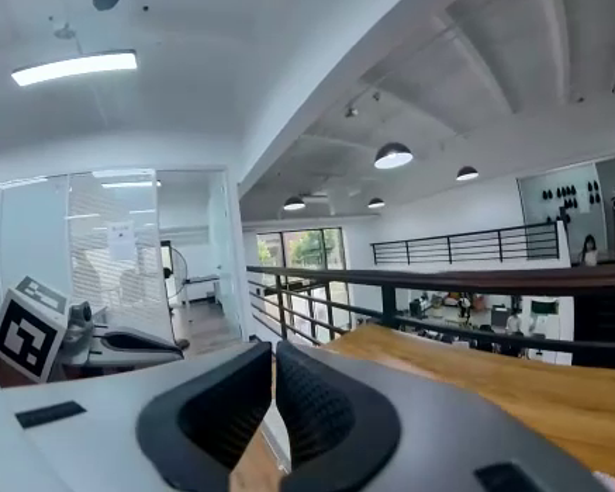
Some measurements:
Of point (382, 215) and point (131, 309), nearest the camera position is point (131, 309).
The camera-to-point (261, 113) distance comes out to 1.99 m.
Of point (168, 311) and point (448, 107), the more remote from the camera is point (448, 107).
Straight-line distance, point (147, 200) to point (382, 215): 7.72 m.
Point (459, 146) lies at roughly 5.09 m from the camera.
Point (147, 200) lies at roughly 2.10 m from the camera.
